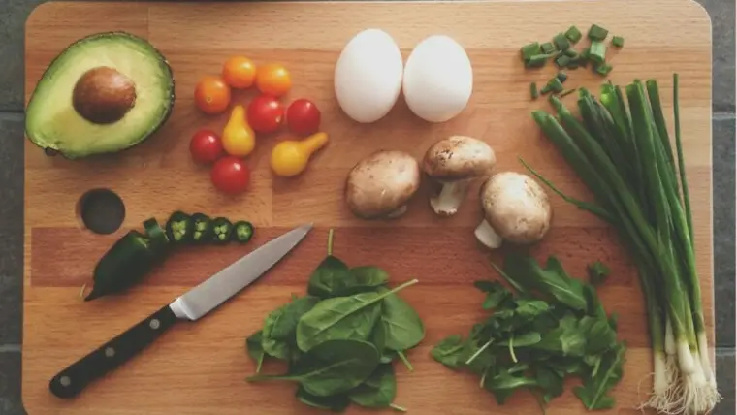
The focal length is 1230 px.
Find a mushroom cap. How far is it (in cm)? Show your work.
Position in the image: (381, 183)
Opposite edges: (348, 206), (416, 160)
Span in the image = √((416 - 348)² + (206 - 160)²) = 82 px
True span ≈ 5.1 cm
Depth = focal length · true span / span in the image = 1230 · 5.1 / 82 = 76.5 cm
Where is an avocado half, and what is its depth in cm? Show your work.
Position in the image: (101, 96)
Opposite edges: (25, 133), (167, 63)
Span in the image = √((167 - 25)² + (133 - 63)²) = 158 px
True span ≈ 9.7 cm
Depth = focal length · true span / span in the image = 1230 · 9.7 / 158 = 75.5 cm
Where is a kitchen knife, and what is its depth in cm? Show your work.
Position in the image: (175, 313)
Opposite edges: (52, 393), (310, 228)
Span in the image = √((310 - 52)² + (393 - 228)²) = 306 px
True span ≈ 19.6 cm
Depth = focal length · true span / span in the image = 1230 · 19.6 / 306 = 78.8 cm
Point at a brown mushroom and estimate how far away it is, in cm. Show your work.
Position in the image: (456, 170)
Opposite edges: (432, 209), (474, 139)
Span in the image = √((474 - 432)² + (209 - 139)²) = 82 px
True span ≈ 5.1 cm
Depth = focal length · true span / span in the image = 1230 · 5.1 / 82 = 76.5 cm
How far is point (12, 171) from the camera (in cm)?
82.9
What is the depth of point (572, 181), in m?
0.794
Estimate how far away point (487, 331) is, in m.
0.776
